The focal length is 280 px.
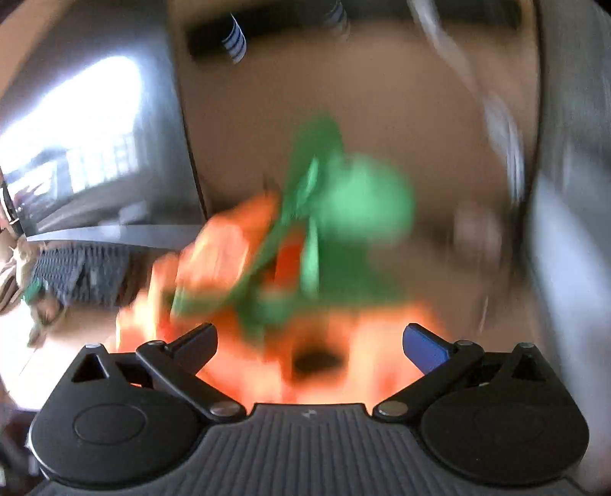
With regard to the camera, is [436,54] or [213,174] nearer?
[436,54]

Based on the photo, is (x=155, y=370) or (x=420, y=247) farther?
(x=420, y=247)

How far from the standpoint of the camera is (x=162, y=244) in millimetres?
315

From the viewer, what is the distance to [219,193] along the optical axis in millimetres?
494

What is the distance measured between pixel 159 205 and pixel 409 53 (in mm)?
361

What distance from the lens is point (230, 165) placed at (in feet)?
1.478

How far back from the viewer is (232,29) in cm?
29.7

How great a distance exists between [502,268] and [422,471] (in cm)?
35.4

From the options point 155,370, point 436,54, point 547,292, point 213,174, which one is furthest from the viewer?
point 213,174

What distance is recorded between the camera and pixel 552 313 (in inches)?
7.63

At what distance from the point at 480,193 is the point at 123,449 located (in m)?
0.443

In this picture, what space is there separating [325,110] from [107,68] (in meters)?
0.291

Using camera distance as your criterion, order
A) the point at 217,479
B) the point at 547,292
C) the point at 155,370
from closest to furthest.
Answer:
1. the point at 217,479
2. the point at 155,370
3. the point at 547,292

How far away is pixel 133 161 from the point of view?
280mm

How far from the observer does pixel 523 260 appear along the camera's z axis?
27.5 centimetres

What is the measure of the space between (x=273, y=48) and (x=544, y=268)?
42.7cm

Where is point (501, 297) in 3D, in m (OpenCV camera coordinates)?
(0.232, 0.045, 0.288)

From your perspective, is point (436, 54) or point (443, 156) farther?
point (443, 156)

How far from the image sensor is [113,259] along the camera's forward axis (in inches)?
15.75

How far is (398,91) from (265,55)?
0.617 ft

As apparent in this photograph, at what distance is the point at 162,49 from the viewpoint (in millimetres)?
209

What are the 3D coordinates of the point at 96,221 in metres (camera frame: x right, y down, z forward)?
(-0.332, -0.059, 0.352)

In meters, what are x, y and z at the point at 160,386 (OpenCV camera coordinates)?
(-0.042, 0.036, 0.067)
